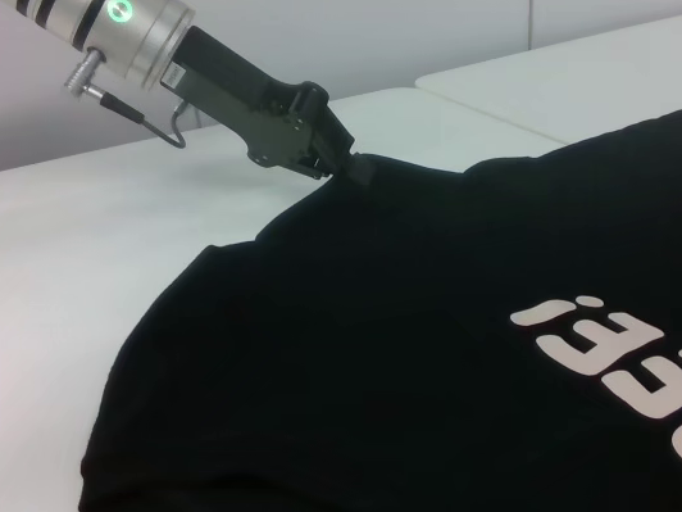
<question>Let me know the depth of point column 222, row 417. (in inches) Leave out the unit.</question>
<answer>13.2</answer>
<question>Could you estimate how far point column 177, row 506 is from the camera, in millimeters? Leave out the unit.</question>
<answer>293</answer>
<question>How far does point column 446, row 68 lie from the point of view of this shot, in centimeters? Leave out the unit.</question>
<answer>87.8</answer>
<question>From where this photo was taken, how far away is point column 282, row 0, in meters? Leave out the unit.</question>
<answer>0.777</answer>
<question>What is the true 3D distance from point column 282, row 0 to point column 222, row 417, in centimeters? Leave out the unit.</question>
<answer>54.8</answer>
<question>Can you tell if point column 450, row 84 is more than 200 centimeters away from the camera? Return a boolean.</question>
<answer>false</answer>
